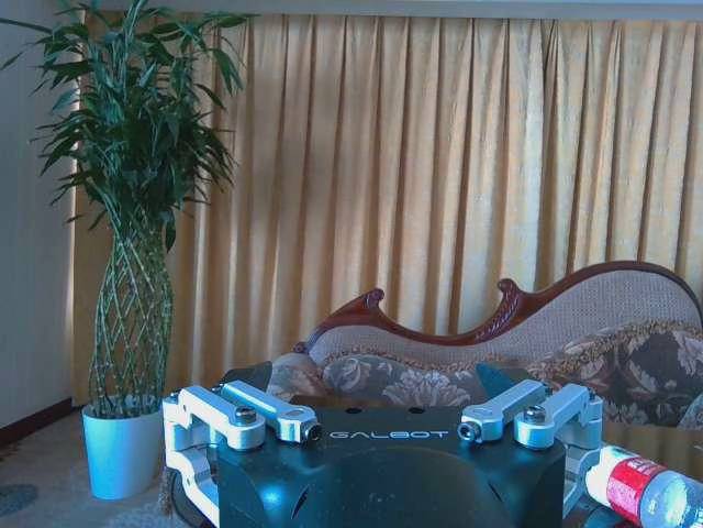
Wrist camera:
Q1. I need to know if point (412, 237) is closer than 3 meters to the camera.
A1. yep

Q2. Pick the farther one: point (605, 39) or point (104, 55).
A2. point (605, 39)

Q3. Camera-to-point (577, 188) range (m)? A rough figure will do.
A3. 2.3 meters

